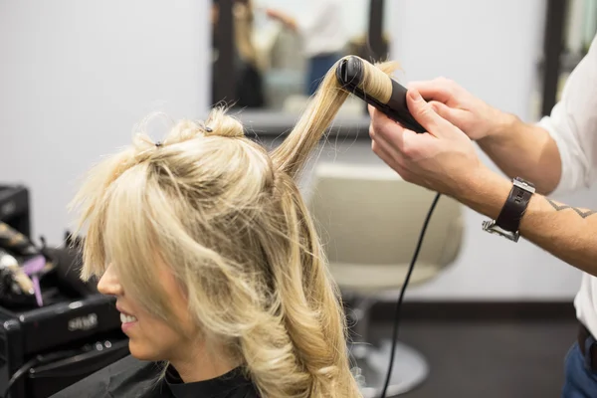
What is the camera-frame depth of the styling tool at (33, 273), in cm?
149.6
